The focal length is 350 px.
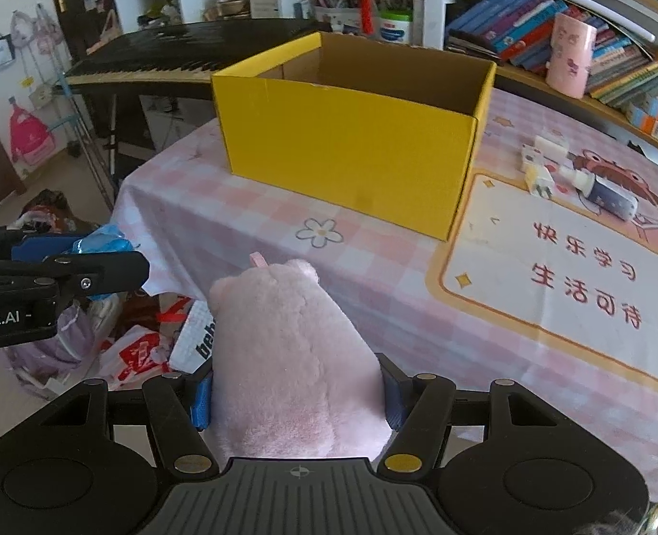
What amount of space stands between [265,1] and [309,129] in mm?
812

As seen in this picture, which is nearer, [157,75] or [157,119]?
[157,75]

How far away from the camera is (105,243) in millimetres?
146

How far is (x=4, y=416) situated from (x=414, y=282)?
132.7cm

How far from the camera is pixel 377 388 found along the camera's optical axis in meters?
0.11

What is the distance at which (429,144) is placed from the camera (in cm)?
24.3

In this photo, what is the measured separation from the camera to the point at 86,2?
4.053 feet

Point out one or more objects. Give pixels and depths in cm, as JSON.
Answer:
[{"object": "desk mat", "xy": [565, 282], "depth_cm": 27.1}, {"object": "pink plush toy", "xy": [292, 368], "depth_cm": 10.6}, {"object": "white bag", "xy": [201, 340], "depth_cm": 85.3}]

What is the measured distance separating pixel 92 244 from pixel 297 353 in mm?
115

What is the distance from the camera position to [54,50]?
58.03 inches

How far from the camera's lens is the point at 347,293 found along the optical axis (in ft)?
0.94

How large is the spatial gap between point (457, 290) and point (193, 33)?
93.8 centimetres

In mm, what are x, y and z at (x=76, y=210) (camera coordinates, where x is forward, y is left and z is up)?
(1497, 1293, 304)

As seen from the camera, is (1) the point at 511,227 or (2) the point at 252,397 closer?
(2) the point at 252,397

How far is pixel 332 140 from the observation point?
0.28 meters

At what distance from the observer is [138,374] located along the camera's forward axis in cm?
88.2

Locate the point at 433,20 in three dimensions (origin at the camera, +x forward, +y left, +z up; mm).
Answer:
(570, -221, 490)
